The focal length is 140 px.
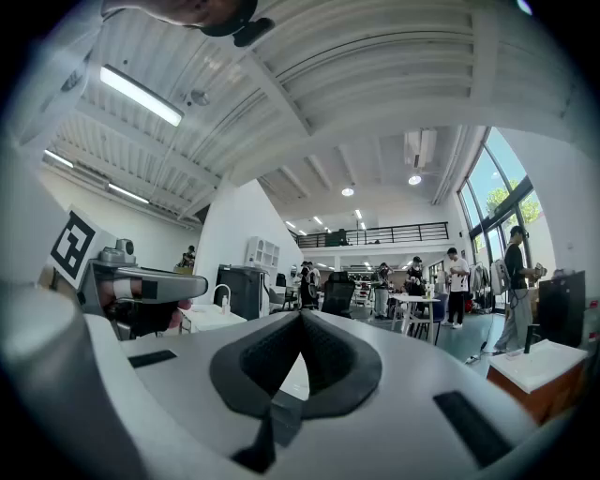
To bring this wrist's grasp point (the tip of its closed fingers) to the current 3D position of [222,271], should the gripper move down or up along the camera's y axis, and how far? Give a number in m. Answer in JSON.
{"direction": "down", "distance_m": 0.382}

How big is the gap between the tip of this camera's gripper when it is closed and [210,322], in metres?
1.41

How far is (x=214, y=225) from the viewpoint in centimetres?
191.4

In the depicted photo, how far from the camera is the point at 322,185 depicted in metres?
7.04

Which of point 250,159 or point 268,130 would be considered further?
point 250,159

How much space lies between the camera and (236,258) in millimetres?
2901

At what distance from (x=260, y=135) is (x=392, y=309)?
5.02m

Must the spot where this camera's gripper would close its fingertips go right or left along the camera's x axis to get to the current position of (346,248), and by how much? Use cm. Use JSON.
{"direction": "right", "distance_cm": 211.1}

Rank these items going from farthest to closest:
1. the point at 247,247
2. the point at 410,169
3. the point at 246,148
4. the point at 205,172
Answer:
1. the point at 410,169
2. the point at 247,247
3. the point at 205,172
4. the point at 246,148

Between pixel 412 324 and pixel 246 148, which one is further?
pixel 412 324

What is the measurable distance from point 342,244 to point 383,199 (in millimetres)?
2982

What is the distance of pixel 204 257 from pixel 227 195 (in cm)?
104.1

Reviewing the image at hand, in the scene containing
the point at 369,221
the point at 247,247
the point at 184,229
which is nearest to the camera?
the point at 247,247

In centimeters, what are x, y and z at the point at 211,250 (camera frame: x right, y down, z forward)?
(-129.4, 14.5, 183.7)

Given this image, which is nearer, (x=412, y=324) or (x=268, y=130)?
(x=268, y=130)

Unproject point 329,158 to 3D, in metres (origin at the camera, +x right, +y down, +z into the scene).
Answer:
(1.212, -3.508, 5.503)

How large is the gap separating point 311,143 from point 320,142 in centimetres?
9.2

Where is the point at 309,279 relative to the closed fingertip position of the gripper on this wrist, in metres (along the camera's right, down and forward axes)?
(0.271, 1.147, 4.124)

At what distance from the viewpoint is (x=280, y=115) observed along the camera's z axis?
1217mm

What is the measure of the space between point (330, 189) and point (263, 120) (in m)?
6.52

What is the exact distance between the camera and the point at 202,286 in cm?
14.8

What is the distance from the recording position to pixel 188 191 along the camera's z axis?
264.3 cm

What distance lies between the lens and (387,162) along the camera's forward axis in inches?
194.43

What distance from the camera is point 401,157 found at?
450.6 cm

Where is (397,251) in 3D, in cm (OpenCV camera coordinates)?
(405.1, 46.6, 530.9)

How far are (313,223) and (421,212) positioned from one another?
5597 mm

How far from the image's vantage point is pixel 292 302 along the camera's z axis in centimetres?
415.3
